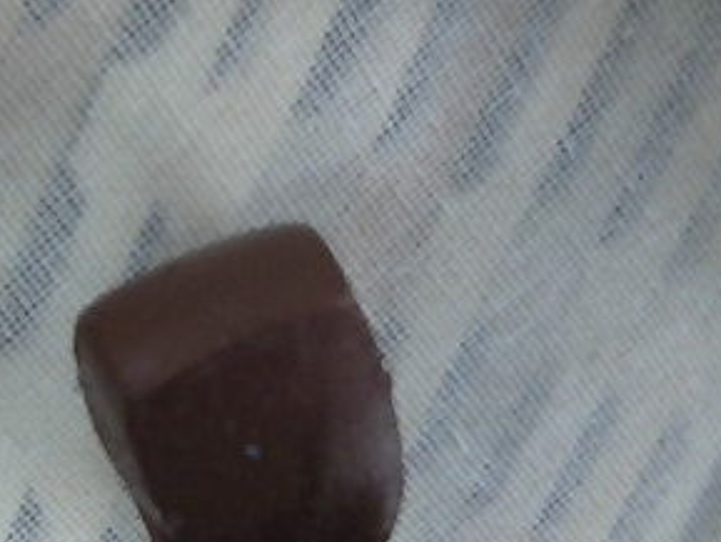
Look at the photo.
Question: Estimate the camera's range to the dark reddish-brown blocky bun at (250, 433). [cm]
Answer: 13.4

Question: What's the z-distance of pixel (405, 293) from the camera, in cm?
Answer: 18.7

Question: ok so pixel (125, 450) and pixel (365, 116), which one is further away from the camera in this shot
Answer: pixel (365, 116)

